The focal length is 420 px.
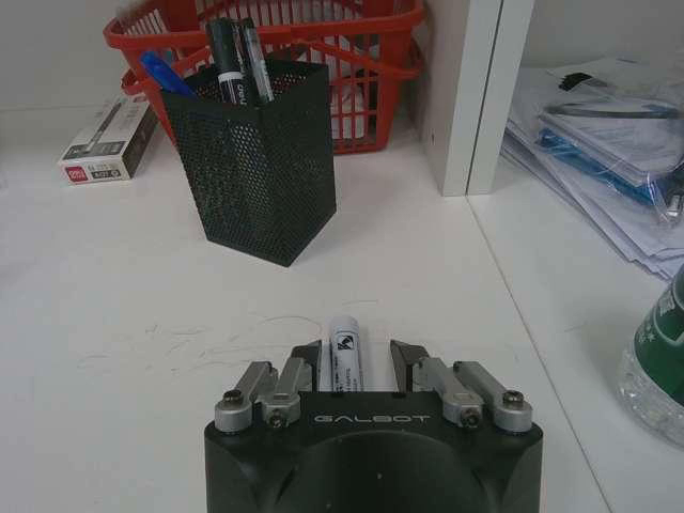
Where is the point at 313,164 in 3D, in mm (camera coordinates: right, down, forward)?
(-14, -59, 259)

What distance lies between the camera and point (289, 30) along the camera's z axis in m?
0.279

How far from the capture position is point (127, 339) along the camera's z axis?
0.234m

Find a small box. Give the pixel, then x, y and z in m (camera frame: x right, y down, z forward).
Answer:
[110, 140], at (-0.201, -0.106, 0.369)

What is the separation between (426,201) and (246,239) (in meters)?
0.138

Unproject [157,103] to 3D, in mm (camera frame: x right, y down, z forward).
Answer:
(-139, -122, 324)

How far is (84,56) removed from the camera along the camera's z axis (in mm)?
447

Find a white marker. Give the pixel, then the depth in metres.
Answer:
[342, 354], 0.204 metres

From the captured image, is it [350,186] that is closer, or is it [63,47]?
[350,186]

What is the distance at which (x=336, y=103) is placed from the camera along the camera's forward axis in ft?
1.103

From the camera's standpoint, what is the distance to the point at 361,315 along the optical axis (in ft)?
0.784

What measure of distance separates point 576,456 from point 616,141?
0.223 meters

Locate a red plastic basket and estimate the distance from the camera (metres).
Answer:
[353,64], 0.305 metres

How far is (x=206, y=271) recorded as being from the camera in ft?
0.889

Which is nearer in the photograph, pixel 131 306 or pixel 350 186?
pixel 131 306

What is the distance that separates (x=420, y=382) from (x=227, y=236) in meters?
0.169

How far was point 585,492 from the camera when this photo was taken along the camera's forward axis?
0.550 feet

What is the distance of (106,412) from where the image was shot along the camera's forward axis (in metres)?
0.203

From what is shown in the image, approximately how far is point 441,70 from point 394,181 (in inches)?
3.45

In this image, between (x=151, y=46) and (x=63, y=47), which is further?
(x=63, y=47)
